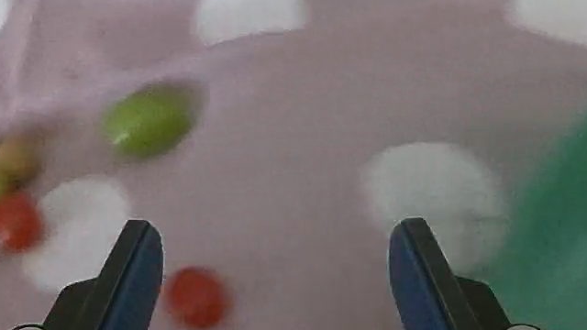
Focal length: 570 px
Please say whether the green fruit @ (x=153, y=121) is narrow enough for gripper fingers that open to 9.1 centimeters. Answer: yep
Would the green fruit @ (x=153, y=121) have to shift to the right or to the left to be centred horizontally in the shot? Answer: right
